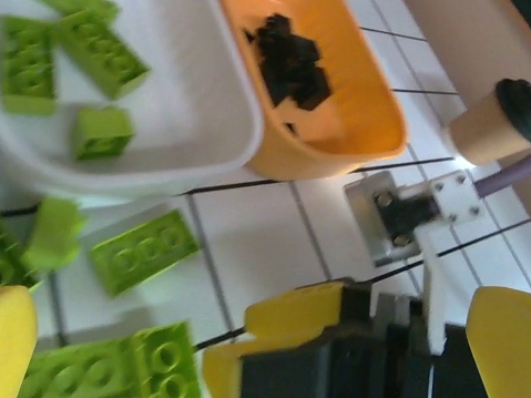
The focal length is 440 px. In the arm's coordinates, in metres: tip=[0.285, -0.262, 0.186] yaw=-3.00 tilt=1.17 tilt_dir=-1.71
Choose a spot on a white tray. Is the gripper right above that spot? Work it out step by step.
White tray: pixel (184, 13)
Spot straight below the gripper: (60, 392)
Offset right in the image ≈ 0.026 m
Offset up in the image ≈ 0.268 m
Image right, in the arm's axes = (cos(yaw), sin(yaw)) = (cos(-3.00), sin(-3.00)) = (-0.990, -0.141)
Image up, in the arm's axes = (-sin(yaw), cos(yaw)) = (0.141, -0.990)
Move = offset right × image right + offset up × image up = 0.026 × (-0.990, -0.141) + 0.268 × (0.141, -0.990) = (0.012, -0.269) m
New position = tip + move = (0.285, -0.262) + (0.012, -0.269) = (0.297, -0.531) m
Distance to move = √(0.012² + (-0.269)²) = 0.269 m
Lined up (within 0.02 m)? 0.269 ≥ 0.02, so no
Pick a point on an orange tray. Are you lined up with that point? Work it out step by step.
Orange tray: pixel (364, 98)
Spot straight below the gripper: (60, 392)
Offset right in the image ≈ 0.214 m
Offset up in the image ≈ 0.261 m
Image right, in the arm's axes = (cos(yaw), sin(yaw)) = (cos(-3.00), sin(-3.00)) = (-0.990, -0.141)
Image up, in the arm's axes = (-sin(yaw), cos(yaw)) = (0.141, -0.990)
Move = offset right × image right + offset up × image up = 0.214 × (-0.990, -0.141) + 0.261 × (0.141, -0.990) = (-0.175, -0.289) m
New position = tip + move = (0.285, -0.262) + (-0.175, -0.289) = (0.110, -0.551) m
Distance to move = √((-0.175)² + (-0.289)²) = 0.338 m
Lined up (within 0.02 m)? 0.338 ≥ 0.02, so no
